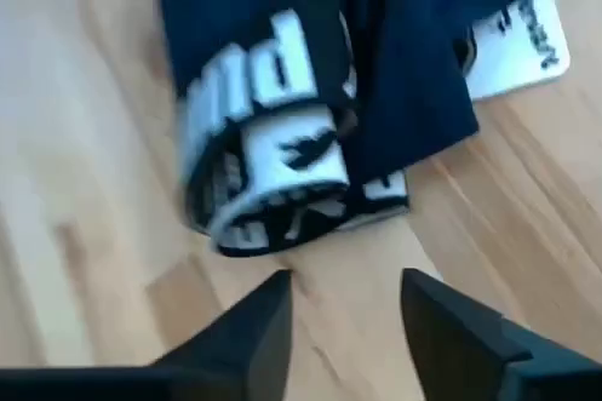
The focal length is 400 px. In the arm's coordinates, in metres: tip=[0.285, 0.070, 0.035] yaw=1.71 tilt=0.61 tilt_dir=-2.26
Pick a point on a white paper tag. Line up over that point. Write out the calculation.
White paper tag: pixel (523, 58)
Spot straight below the gripper: (392, 277)
Offset right in the picture ≈ 0.047 m
Offset up in the picture ≈ 0.076 m
Picture right, in the arm's axes = (cos(yaw), sin(yaw)) = (cos(1.71), sin(1.71)) = (-0.139, 0.990)
Picture up, in the arm's axes = (-sin(yaw), cos(yaw)) = (-0.990, -0.139)
Move = offset right * picture right + offset up * picture up = 0.047 * (-0.139, 0.990) + 0.076 * (-0.990, -0.139) = (-0.082, 0.036) m
Target = tip + move = (0.285, 0.070) + (-0.082, 0.036) = (0.203, 0.106) m
Length of the move = sqrt((-0.082)^2 + 0.036^2) = 0.090 m
Lined up before the move (within 0.02 m)? 0.090 >= 0.02, so no
